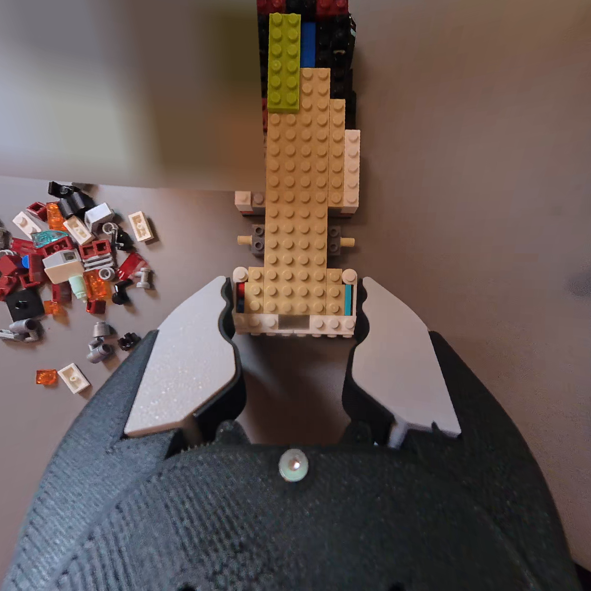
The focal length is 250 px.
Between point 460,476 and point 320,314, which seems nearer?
point 460,476

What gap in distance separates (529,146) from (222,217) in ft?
0.617

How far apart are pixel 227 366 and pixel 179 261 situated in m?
0.096

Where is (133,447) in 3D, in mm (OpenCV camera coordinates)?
(-36, 34, 56)

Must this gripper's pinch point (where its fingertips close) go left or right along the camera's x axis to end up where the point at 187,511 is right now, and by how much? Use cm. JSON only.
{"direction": "left", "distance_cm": 1.8}

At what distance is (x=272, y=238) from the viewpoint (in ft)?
0.423

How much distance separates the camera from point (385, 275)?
147 millimetres

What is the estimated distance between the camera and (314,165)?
0.424ft

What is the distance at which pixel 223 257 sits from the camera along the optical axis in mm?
148

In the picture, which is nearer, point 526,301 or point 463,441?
point 463,441

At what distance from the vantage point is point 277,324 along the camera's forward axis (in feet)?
0.417

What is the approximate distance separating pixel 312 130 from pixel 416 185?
6.9 cm

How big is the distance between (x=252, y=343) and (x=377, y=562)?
0.115 metres

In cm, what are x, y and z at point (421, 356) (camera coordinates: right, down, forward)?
(4.1, 2.0, 8.0)

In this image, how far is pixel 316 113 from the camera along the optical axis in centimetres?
12.9

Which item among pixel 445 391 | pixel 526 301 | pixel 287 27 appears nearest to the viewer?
pixel 445 391

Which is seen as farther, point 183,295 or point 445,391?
point 183,295

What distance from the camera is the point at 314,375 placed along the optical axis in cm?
14.6

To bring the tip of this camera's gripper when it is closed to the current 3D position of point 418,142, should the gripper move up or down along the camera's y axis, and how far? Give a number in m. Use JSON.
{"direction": "up", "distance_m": 0.083}

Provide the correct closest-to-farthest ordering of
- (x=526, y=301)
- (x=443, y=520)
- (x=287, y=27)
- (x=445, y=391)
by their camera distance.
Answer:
(x=443, y=520) < (x=445, y=391) < (x=287, y=27) < (x=526, y=301)

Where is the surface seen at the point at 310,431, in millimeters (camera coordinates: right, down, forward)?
(9, 80, 146)

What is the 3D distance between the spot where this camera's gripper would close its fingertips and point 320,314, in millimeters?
28

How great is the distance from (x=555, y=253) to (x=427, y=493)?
17.5 centimetres

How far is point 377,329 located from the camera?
9.1cm

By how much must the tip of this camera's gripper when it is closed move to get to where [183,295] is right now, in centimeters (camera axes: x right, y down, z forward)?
(-6.6, 0.9, 0.3)

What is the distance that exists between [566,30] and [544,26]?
1.3 cm

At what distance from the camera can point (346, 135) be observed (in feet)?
0.427
